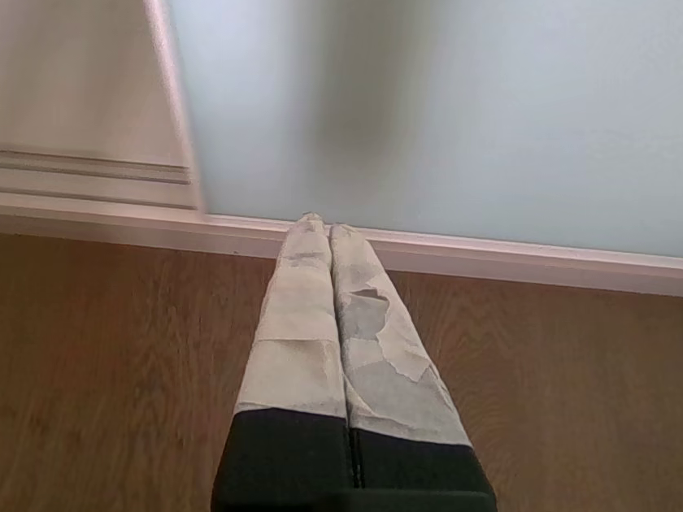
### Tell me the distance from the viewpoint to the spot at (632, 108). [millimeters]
508

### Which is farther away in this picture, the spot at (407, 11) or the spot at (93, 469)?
spot at (93, 469)

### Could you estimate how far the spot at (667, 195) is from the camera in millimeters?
628

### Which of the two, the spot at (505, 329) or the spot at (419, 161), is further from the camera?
spot at (505, 329)

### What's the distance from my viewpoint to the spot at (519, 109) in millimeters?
510

